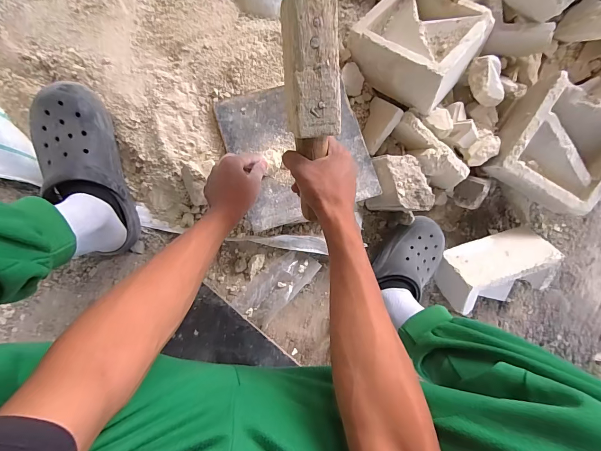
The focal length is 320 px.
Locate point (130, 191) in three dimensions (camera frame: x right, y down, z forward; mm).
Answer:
(-306, -61, 581)

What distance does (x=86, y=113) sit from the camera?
0.48 metres

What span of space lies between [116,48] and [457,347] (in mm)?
695

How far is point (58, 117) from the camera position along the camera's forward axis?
0.48m

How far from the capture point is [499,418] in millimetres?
287

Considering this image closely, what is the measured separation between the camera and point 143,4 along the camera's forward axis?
0.59 meters

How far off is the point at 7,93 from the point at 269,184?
1.527ft

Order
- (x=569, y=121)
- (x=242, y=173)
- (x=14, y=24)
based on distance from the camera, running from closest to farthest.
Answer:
(x=242, y=173) → (x=14, y=24) → (x=569, y=121)

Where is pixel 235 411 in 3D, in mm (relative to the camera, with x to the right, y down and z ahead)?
(-66, 190, 331)

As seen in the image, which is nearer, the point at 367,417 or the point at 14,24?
the point at 367,417

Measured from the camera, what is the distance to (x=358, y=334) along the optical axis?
1.037ft

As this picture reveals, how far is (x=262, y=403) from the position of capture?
34.8cm

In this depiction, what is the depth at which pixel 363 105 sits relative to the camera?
2.166ft

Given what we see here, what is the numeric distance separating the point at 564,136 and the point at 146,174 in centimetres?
76.3

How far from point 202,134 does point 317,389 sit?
44.9 cm

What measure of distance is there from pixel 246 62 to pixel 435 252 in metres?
0.50

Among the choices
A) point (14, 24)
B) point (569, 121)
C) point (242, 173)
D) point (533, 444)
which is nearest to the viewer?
point (533, 444)

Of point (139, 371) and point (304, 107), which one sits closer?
point (139, 371)

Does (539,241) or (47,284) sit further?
(539,241)

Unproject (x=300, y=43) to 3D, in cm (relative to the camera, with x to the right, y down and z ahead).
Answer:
(0.0, -17.8, 31.6)

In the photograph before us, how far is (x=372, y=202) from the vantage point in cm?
64.0

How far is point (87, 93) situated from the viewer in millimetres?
491

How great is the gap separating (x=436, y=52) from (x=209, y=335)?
0.64 m
